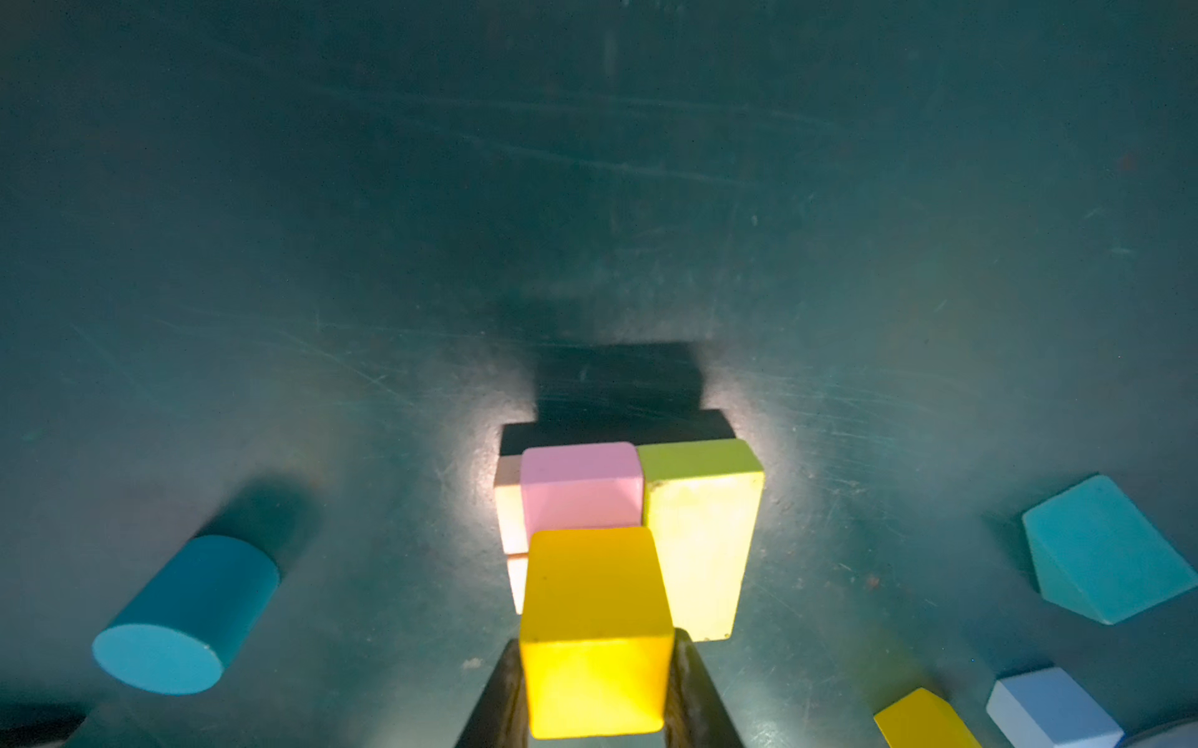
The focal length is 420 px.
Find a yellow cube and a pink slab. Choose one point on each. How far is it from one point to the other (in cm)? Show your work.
Yellow cube: pixel (596, 627), depth ≈ 8.2 cm
Pink slab: pixel (580, 481), depth ≈ 10.1 cm
Gap in the image plane ≈ 2.4 cm
Depth gap = 10.1 - 8.2 = 1.9 cm
Distance = sqrt(gap in the image plane^2 + depth gap^2) = sqrt(2.4^2 + 1.9^2) = 3.1 cm
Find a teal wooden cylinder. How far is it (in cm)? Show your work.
Pixel: (168, 647)
Edge pixels: (151, 580), (233, 658)
Apparent span = sqrt((233 - 151)^2 + (658 - 580)^2) = 113 px
Physical span ≈ 3.2 cm
Distance = focal length * physical span / apparent span = 420 * 3.2 / 113 = 11.9 cm
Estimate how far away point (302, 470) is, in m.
0.126
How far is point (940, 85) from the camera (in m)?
0.094
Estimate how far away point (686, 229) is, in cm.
10.4
